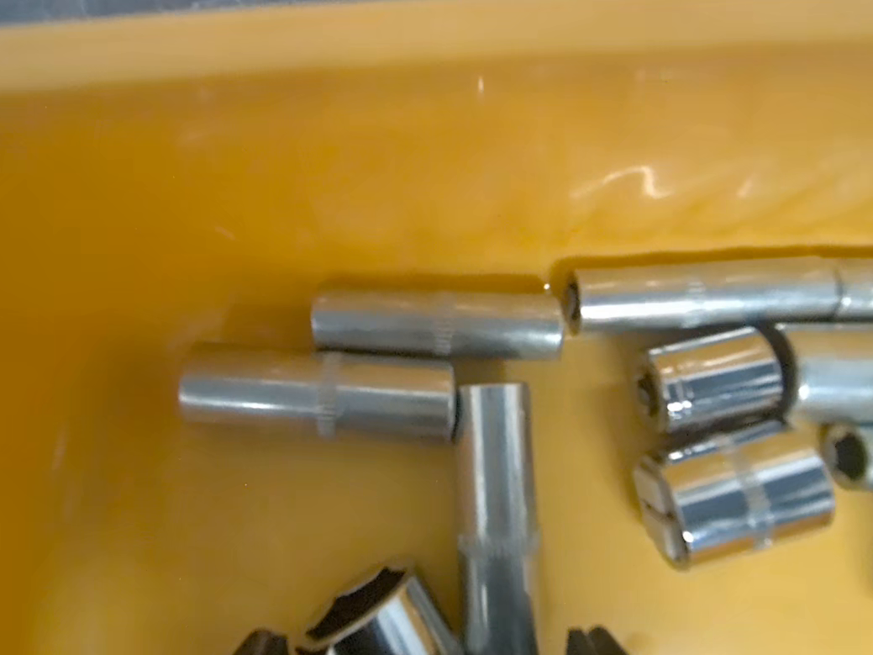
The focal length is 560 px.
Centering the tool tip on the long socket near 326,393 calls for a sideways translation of 17 mm left.
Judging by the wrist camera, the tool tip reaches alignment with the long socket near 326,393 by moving up.
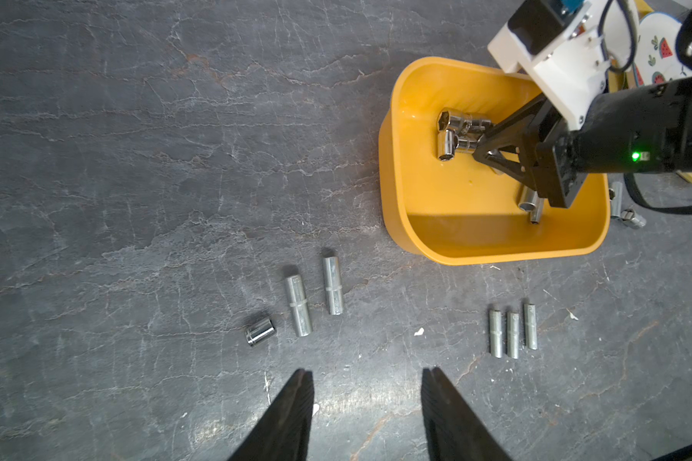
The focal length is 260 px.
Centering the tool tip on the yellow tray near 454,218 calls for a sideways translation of 97 mm right.
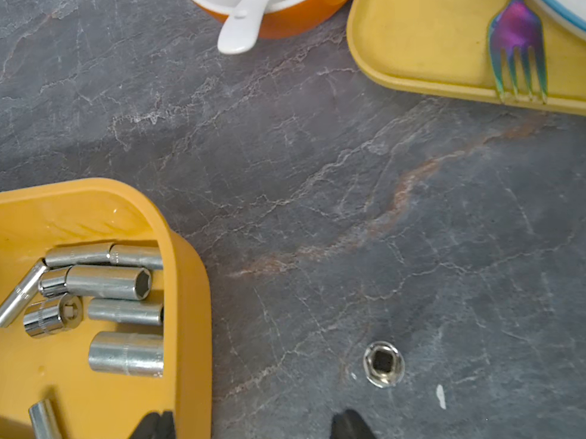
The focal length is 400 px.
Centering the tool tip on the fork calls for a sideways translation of 131 mm right.
